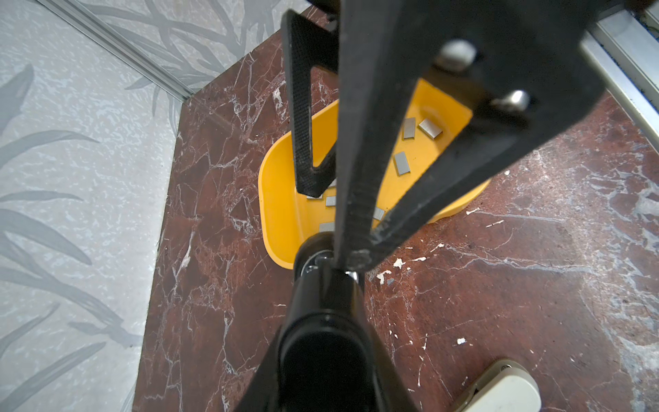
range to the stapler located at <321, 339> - 61 mm
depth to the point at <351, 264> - 83 mm
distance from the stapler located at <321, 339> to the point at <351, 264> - 27 mm
